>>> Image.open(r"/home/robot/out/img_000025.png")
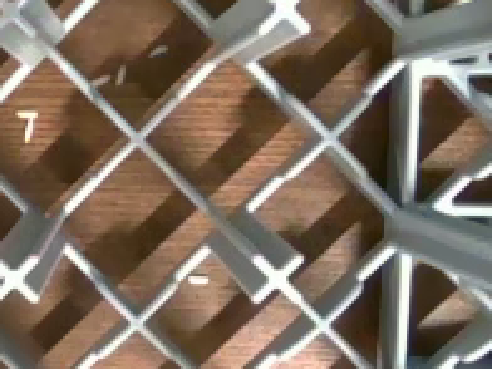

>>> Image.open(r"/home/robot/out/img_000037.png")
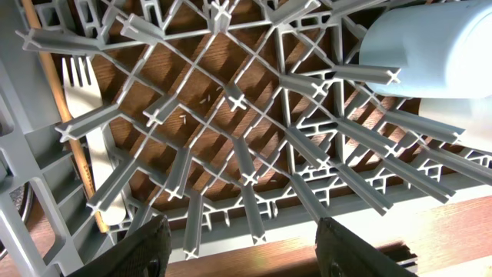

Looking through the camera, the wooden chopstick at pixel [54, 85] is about 204 mm away.
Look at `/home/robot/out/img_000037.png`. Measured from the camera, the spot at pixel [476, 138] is 208 mm away.
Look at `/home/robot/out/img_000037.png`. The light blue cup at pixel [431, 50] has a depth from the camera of 159 mm.
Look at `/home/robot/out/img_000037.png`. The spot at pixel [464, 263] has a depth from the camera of 363 mm.
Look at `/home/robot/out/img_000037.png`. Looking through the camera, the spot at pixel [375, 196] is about 213 mm away.
